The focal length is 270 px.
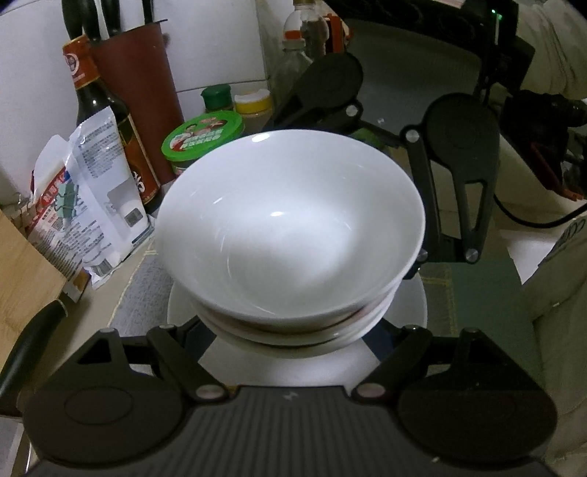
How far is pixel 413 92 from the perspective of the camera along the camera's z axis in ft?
0.401

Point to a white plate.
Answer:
[411, 305]

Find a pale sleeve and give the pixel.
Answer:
(550, 48)

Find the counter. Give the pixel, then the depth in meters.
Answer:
[106, 294], 0.244 meters

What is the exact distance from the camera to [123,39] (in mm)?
202

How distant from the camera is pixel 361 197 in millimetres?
126

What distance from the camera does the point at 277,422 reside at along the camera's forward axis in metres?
0.048

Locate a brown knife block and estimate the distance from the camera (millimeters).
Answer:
(139, 95), 259 millimeters

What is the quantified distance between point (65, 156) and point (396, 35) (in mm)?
294

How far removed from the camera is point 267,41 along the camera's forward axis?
29.8 cm

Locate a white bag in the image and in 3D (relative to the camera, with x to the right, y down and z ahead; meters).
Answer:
(99, 206), at (-0.196, -0.036, 0.225)

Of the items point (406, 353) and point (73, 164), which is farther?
point (73, 164)

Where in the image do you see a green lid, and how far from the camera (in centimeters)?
(202, 136), 28.2 centimeters

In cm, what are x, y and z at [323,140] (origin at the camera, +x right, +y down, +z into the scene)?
(1.3, -4.8, 12.6)

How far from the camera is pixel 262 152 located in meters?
0.128

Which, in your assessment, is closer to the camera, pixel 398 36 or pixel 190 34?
pixel 398 36

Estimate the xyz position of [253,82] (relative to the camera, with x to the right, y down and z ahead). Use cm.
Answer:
(-5.7, -21.8, 33.2)

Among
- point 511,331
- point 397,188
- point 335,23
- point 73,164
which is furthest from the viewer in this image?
point 335,23

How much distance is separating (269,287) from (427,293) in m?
0.147

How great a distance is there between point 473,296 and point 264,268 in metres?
0.183

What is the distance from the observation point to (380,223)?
119 millimetres

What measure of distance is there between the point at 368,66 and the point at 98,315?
1.042 ft

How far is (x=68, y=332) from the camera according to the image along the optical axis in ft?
0.694
